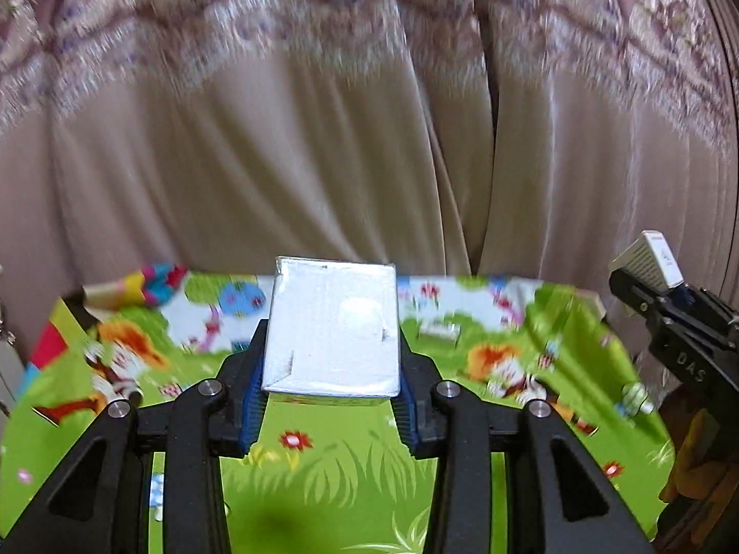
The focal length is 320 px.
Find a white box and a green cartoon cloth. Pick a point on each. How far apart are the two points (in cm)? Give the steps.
White box: at (333, 314), depth ~ 9.6 cm
Green cartoon cloth: at (327, 481), depth ~ 26.1 cm
Offset in the image plane ~ 22.5 cm
Depth offset = 26.1 - 9.6 = 16.5 cm
Distance = sqrt(offset in the image plane**2 + depth offset**2) = sqrt(22.5**2 + 16.5**2) = 27.9 cm
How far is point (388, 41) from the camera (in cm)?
45.2
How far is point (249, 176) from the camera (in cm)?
54.4
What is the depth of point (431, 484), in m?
0.246
